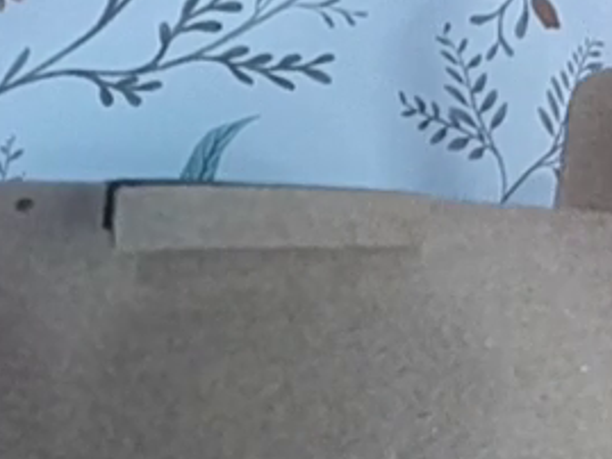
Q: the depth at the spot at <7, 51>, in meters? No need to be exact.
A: 0.16
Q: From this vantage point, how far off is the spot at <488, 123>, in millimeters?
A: 180
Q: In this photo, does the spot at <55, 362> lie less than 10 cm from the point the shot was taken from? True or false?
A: True.
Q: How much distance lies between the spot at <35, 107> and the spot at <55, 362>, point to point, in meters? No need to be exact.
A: 0.11
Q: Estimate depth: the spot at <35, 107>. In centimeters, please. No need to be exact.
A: 16
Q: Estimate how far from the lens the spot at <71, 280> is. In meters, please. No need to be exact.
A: 0.07
